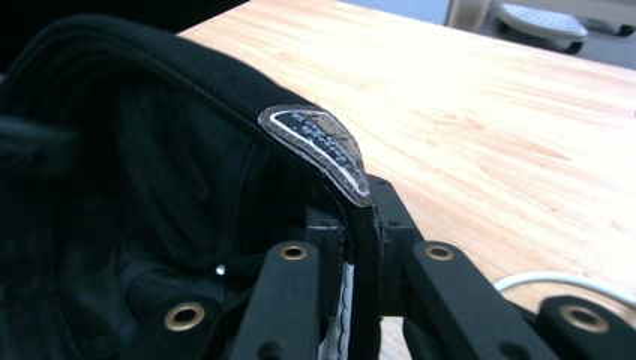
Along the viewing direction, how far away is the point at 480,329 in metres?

about 0.050 m

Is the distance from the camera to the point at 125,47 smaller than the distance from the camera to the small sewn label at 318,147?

nope

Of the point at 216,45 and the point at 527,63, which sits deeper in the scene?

the point at 216,45

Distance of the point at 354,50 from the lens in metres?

about 0.406 m

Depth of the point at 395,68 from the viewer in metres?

about 0.373 m

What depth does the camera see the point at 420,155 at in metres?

about 0.276 m

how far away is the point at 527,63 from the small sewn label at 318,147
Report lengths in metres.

about 0.394 m

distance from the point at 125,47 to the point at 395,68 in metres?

about 0.319 m

